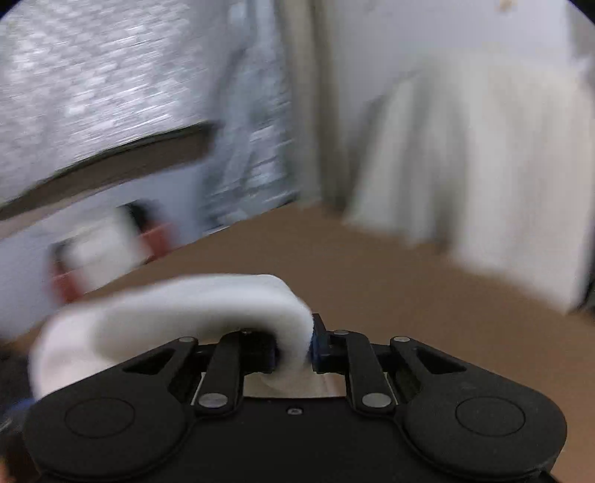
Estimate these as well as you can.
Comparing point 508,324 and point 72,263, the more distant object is point 72,263.
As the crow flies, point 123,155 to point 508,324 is 122.1 cm.
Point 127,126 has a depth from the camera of 65.7 cm.
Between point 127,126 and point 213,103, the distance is 34.7 cm.
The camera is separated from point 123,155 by 82.5 cm.
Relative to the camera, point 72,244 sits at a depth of 57.4 cm.
